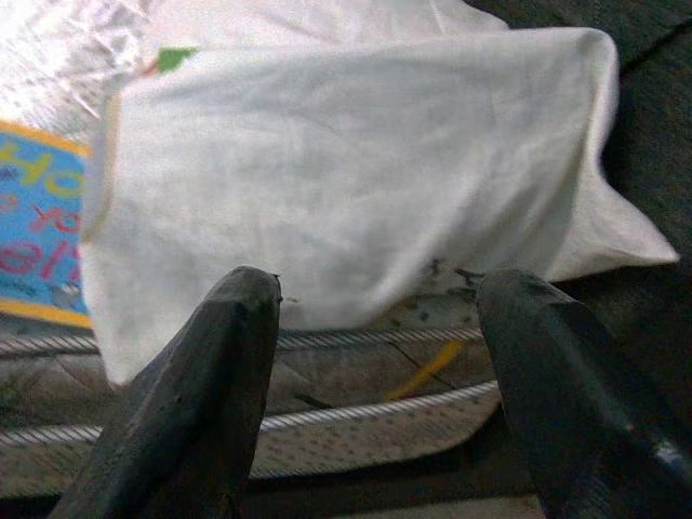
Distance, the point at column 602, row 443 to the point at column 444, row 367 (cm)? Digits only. 28.0
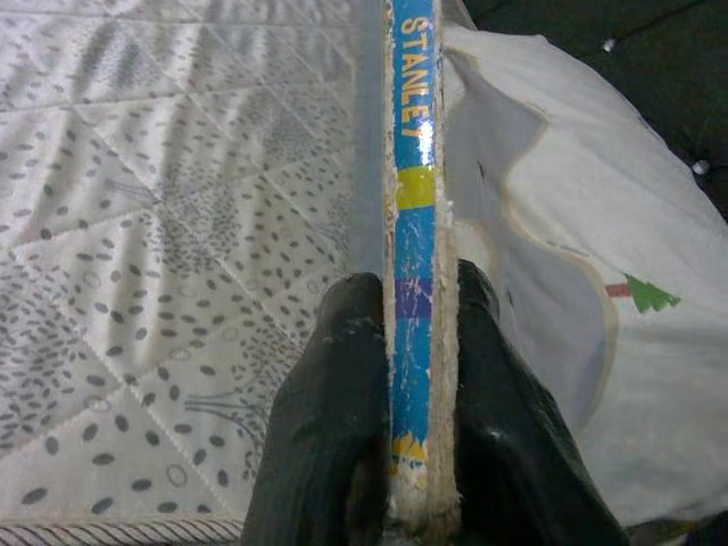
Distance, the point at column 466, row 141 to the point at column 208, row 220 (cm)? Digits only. 29.7
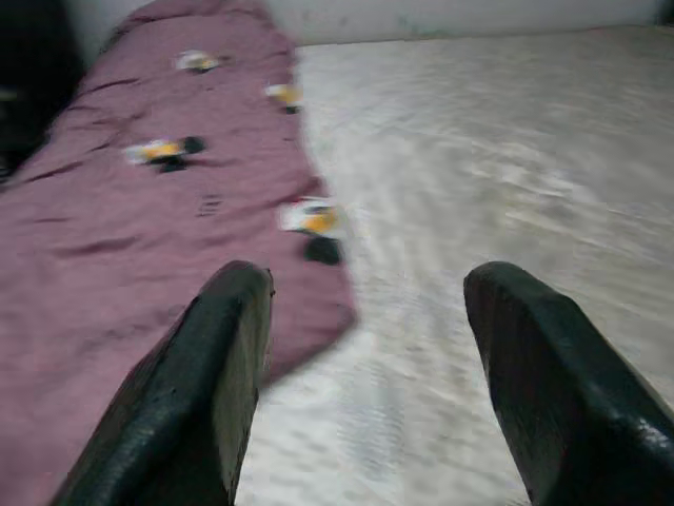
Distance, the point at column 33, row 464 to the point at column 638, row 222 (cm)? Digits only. 67.3
